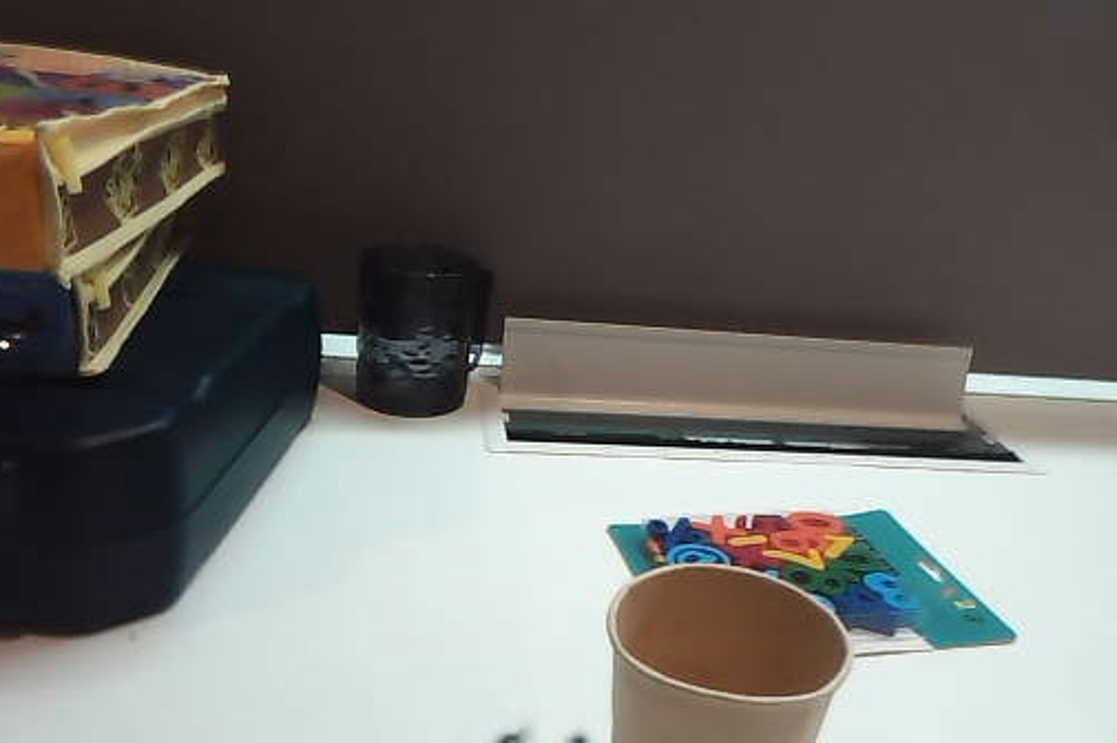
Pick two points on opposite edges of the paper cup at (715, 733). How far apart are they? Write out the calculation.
Actual size ≈ 6.1 cm
Endpoints: (613, 733), (815, 733)
Apparent size = 815 − 613 = 202 px
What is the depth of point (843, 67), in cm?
71.7
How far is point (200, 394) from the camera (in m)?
0.441
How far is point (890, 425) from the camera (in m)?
0.768
